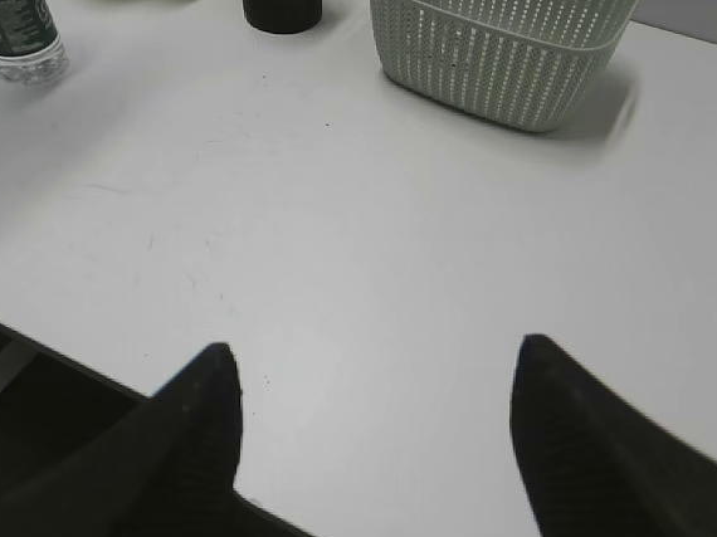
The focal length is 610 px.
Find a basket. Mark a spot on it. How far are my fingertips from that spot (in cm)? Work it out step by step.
Where the fingertips would meet: at (380, 388), depth ≈ 12.1 cm
Basket: at (511, 52), depth ≈ 45.9 cm
Ahead = object depth - fingertip depth = 45.9 - 12.1 = 33.8 cm
Right of the fingertips ≈ 9.4 cm
Down from the fingertips ≈ -17.9 cm
Distance = √(ahead² + right² + down²) = √(33.8² + 9.4² + (-17.9)²) = 39.4 cm
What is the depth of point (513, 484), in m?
0.334
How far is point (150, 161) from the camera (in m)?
0.480
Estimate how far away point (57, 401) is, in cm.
115.4
